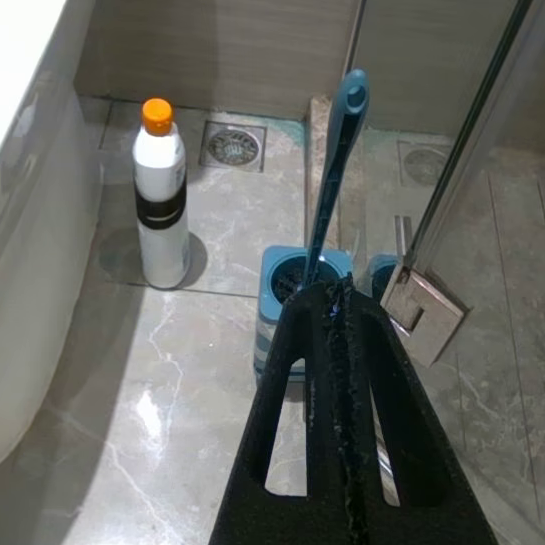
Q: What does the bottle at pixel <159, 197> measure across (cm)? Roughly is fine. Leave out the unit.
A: 6
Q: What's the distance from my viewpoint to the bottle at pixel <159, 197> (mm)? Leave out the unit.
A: 761
